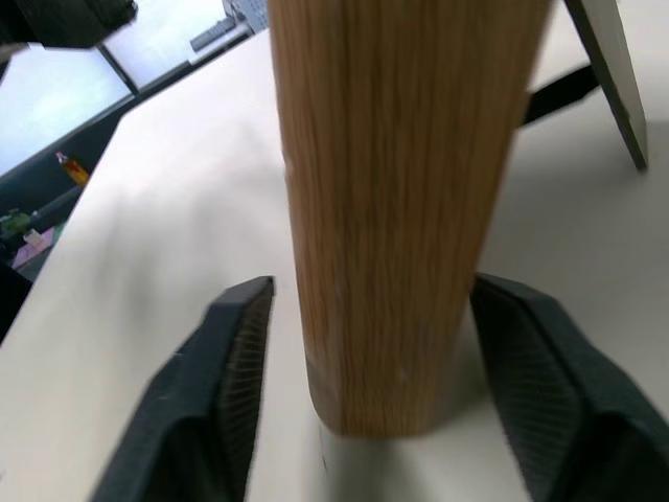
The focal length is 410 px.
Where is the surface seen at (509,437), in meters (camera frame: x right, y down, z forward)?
(0.034, 0.035, 0.077)

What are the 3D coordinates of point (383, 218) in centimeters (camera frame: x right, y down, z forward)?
(0.9, -0.5, 6.6)

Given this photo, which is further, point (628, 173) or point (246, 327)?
point (628, 173)

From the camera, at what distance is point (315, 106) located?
60 millimetres

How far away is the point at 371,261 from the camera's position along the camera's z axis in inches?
2.79

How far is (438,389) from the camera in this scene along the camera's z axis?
0.093m

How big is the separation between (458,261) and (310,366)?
44mm

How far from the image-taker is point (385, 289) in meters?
0.074

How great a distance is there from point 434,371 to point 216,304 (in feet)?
0.157

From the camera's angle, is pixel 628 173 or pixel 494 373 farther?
pixel 628 173

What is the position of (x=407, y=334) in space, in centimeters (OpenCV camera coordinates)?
(1.5, 1.6, 8.0)

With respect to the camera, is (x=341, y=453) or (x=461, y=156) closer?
(x=461, y=156)

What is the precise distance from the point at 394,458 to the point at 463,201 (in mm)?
69

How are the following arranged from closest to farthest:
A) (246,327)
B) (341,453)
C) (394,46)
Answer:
(394,46) < (246,327) < (341,453)

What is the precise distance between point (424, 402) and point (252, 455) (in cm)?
4.0

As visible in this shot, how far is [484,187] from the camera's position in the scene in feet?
0.210

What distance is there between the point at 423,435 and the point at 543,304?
0.047 metres

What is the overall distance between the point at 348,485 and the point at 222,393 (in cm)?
5.7

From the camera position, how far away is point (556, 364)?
63 mm

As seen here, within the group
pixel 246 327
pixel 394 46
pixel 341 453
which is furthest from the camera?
pixel 341 453

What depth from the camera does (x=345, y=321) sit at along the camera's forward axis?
0.080 m

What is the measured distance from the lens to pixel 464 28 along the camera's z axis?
53 mm

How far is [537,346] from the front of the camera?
68 millimetres
